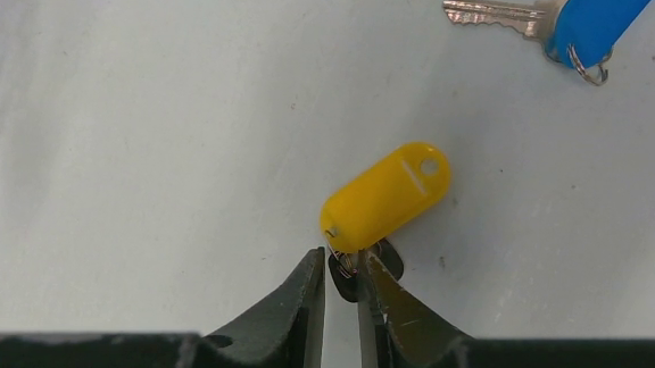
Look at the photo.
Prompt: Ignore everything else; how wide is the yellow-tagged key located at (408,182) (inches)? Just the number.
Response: 0.9

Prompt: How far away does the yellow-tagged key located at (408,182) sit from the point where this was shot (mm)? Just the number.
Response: 148

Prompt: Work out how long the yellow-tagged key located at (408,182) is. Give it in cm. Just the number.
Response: 4.8

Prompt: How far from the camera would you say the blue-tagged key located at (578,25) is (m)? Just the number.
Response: 0.122

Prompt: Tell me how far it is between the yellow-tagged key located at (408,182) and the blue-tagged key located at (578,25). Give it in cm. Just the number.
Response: 6.6

